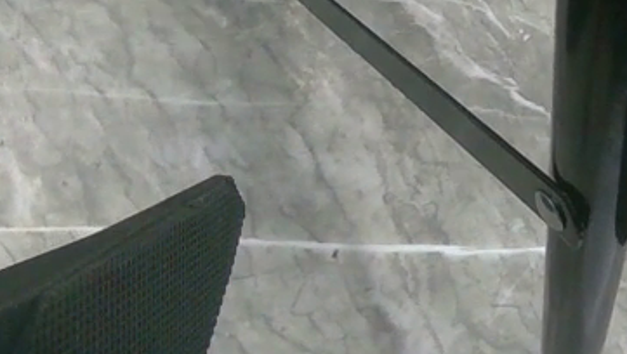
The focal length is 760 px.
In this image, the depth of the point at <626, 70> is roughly 0.075 meters.
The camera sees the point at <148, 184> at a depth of 0.237 meters.
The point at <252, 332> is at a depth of 0.235 meters.
